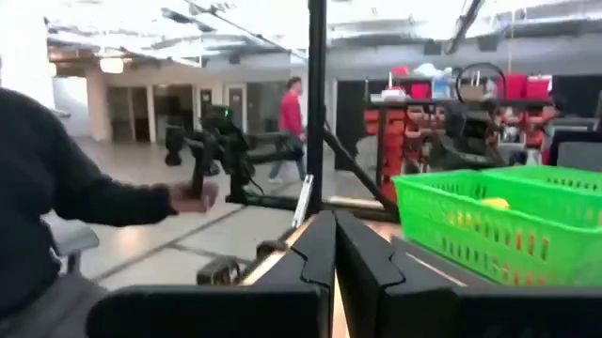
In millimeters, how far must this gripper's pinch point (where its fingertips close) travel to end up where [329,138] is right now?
686

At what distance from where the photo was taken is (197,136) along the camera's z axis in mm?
802

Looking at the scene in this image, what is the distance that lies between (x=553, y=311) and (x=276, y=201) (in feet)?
2.977

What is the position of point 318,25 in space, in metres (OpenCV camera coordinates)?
(0.036, -0.356, 0.737)

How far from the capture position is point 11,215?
0.441m

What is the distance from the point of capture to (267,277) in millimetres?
60

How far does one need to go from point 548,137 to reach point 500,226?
216.8cm

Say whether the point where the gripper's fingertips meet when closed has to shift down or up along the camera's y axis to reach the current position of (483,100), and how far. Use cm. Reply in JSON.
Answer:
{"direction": "up", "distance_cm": 49.4}

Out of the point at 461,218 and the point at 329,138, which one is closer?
the point at 461,218

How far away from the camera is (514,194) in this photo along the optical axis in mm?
304

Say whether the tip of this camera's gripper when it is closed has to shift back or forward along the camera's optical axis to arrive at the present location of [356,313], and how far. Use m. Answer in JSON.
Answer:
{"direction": "back", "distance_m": 0.035}

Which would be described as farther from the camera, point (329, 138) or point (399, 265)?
point (329, 138)

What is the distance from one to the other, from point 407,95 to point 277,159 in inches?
71.93

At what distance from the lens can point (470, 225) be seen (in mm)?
227

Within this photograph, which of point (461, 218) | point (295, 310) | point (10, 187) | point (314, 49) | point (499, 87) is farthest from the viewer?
point (499, 87)

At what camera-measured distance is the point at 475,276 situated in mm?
226

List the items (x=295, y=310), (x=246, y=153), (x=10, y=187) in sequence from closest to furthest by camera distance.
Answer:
1. (x=295, y=310)
2. (x=10, y=187)
3. (x=246, y=153)

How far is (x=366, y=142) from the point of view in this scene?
274.5 cm

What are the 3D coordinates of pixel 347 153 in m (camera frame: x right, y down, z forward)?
(0.113, -0.045, 0.779)

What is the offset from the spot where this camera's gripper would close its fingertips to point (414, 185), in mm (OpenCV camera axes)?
(88, -6, 161)

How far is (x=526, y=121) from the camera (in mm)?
1905

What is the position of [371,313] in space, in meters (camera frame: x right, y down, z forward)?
(0.014, 0.030, 0.063)

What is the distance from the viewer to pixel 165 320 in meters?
0.034

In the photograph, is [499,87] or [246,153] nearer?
[246,153]

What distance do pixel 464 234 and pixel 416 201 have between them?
0.050m

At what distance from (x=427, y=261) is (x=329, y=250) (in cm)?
23.3
